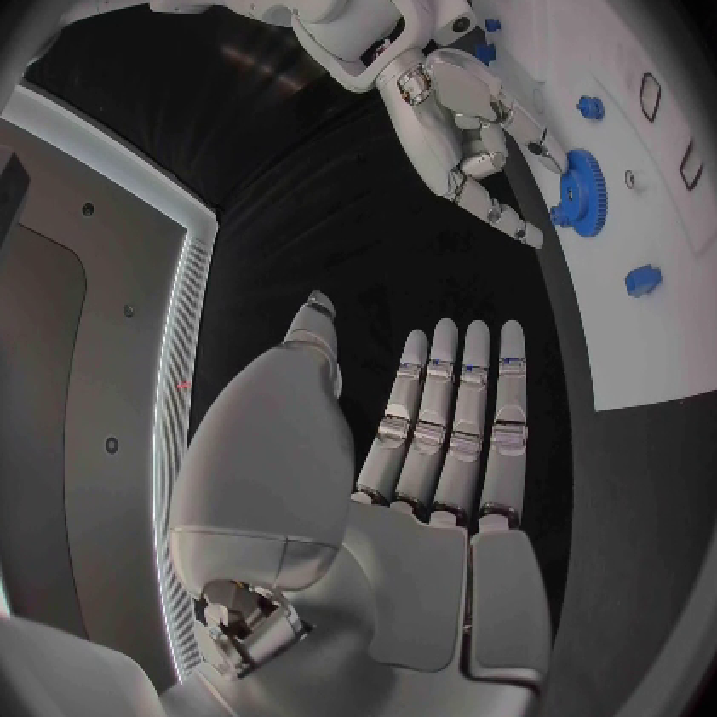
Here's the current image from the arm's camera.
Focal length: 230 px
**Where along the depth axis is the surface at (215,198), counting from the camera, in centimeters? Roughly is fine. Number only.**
130

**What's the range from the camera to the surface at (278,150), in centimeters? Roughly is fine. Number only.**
112

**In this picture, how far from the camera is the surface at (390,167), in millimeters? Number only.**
752

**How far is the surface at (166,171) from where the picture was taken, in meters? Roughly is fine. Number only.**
1.01

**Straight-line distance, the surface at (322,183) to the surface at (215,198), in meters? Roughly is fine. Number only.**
1.00

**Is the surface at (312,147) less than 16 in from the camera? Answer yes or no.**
no

